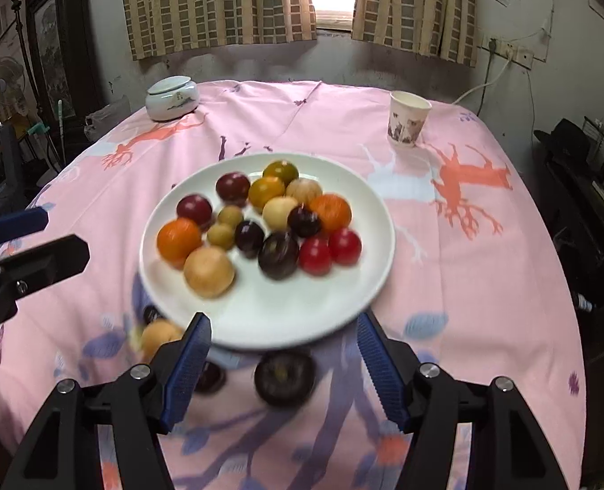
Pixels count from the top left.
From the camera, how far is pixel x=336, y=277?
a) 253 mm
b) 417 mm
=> a)
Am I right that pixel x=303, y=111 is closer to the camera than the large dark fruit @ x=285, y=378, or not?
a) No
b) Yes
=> a)
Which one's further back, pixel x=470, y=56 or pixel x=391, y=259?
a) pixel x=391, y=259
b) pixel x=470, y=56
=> b)
